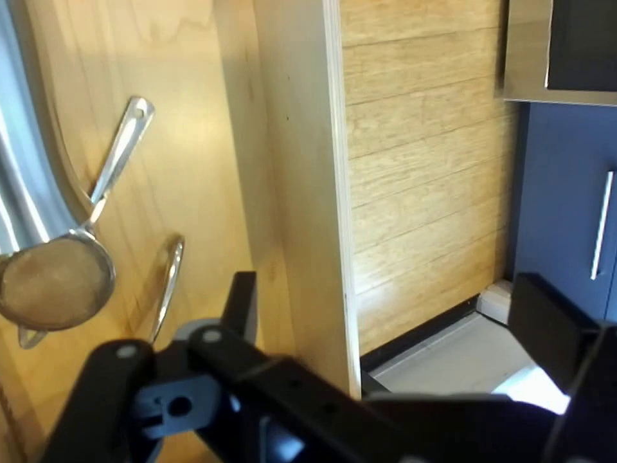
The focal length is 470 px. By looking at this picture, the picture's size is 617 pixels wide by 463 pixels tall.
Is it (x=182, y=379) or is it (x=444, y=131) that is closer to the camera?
(x=182, y=379)

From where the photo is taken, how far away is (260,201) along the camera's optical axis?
40.0cm

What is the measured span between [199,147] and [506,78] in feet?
4.62

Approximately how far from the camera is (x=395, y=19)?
119.5 cm

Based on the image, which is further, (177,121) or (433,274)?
(433,274)

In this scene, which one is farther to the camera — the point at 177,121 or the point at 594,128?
the point at 594,128

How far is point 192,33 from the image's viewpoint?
0.33 m

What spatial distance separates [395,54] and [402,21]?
0.264 feet

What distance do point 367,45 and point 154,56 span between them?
950 millimetres

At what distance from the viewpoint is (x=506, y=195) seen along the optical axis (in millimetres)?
1717

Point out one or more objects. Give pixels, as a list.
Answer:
- mesh strainer (54, 283)

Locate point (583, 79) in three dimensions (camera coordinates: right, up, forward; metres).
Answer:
(0.758, 0.419, 1.329)

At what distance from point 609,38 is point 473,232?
0.69 metres

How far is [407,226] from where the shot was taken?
1.47 m

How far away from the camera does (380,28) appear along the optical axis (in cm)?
117.4

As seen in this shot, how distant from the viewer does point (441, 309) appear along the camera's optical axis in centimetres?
172.0

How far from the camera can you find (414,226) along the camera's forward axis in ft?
4.87

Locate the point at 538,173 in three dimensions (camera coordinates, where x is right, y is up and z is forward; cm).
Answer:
(75.5, 19.2, 158.1)
